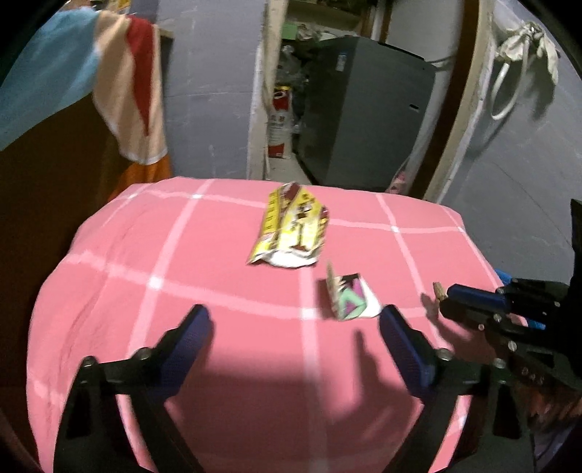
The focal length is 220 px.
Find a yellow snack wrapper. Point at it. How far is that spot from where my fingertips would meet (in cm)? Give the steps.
Where the fingertips would meet: pixel (291, 303), depth ≈ 13.1 cm
Yellow snack wrapper: pixel (295, 219), depth ≈ 18.3 cm
Forward = object depth - fingertip depth = 18.3 - 13.1 = 5.2 cm
Right of the fingertips ≈ 0.3 cm
Down from the fingertips ≈ -5.6 cm
Straight-line distance = √(forward² + right² + down²) = √(5.2² + 0.3² + (-5.6)²) = 7.6 cm
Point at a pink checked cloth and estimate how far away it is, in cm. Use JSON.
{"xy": [291, 390], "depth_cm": 10.7}
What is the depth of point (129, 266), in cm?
12.7
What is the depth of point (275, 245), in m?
0.169
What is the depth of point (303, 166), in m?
1.369
